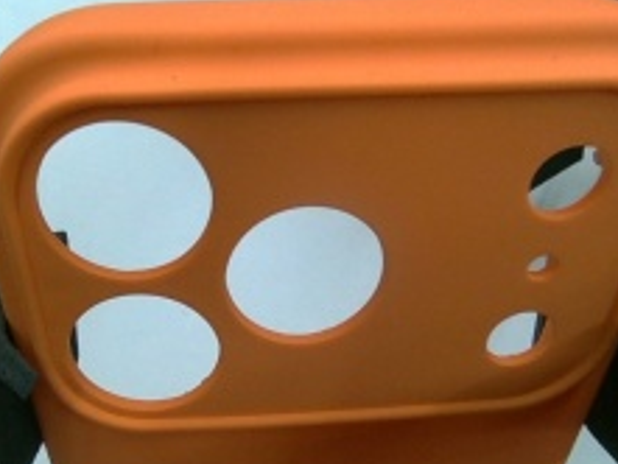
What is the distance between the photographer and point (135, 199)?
33.8 cm

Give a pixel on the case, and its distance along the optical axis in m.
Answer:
[322, 292], 0.339 m

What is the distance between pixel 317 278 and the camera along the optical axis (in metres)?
0.342

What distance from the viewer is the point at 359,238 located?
368 mm

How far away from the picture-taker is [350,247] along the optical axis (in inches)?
14.26

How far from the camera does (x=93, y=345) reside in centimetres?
28.3

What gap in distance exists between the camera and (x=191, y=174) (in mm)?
360

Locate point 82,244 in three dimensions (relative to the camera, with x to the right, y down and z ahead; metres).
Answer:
(-0.121, 0.007, 0.312)

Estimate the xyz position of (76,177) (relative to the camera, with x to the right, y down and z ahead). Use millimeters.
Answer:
(-133, -31, 335)

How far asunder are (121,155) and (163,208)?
0.045 meters

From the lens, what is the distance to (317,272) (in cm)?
34.5

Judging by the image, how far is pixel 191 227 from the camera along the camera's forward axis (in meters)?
0.338
